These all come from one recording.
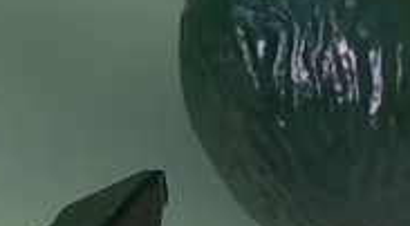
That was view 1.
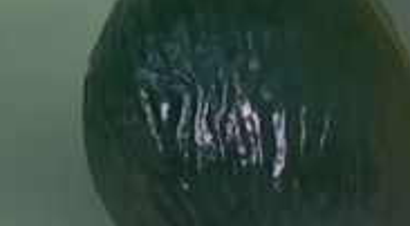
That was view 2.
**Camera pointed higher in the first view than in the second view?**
no

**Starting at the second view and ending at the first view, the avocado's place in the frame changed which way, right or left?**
right

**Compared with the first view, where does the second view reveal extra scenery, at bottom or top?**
top

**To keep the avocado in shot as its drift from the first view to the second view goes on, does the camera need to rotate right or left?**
left

